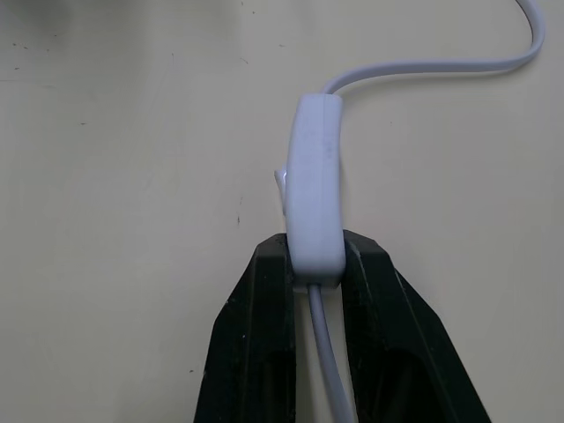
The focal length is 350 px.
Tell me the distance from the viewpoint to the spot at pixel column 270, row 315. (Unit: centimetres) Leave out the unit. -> 6.4
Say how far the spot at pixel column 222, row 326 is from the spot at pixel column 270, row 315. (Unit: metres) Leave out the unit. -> 0.009
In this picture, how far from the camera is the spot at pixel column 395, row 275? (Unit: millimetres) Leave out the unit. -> 71
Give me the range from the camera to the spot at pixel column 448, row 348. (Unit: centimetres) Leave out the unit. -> 6.1
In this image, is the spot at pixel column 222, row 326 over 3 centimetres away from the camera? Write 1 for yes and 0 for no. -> 1
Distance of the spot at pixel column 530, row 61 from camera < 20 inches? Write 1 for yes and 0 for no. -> 1
